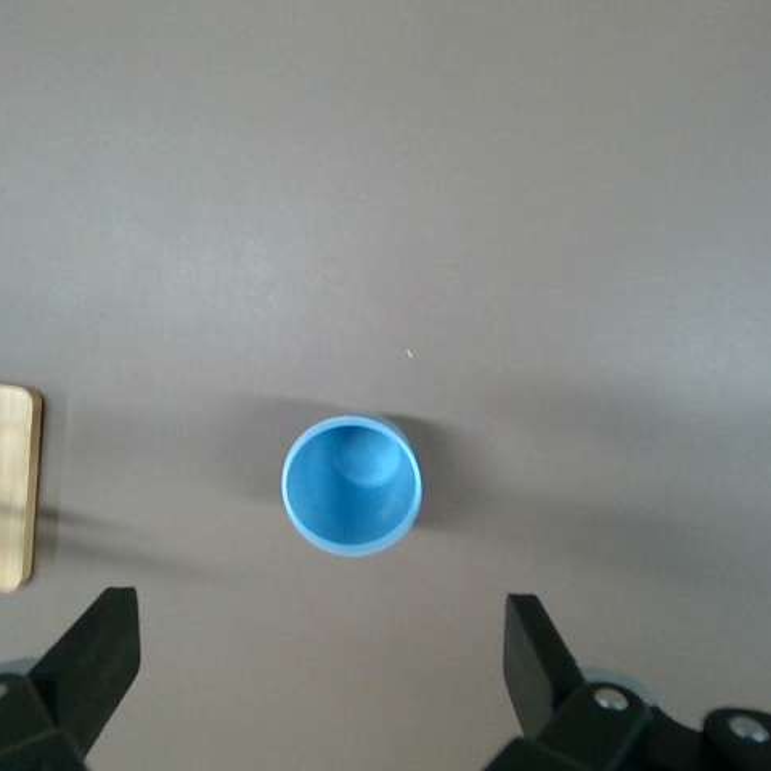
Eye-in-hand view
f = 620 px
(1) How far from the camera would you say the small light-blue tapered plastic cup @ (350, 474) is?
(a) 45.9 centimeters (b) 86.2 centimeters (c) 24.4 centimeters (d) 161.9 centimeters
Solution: a
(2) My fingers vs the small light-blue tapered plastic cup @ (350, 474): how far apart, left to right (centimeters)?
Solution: Right: 0.2 centimeters
